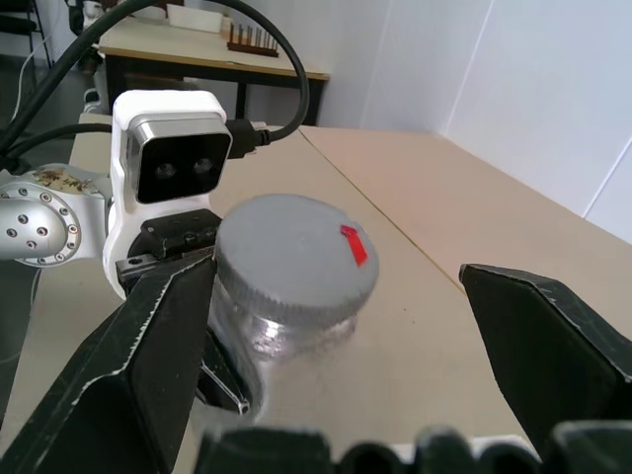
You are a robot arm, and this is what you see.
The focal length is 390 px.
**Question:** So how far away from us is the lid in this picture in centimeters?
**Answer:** 10.3 centimeters

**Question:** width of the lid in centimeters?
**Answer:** 4.6 centimeters

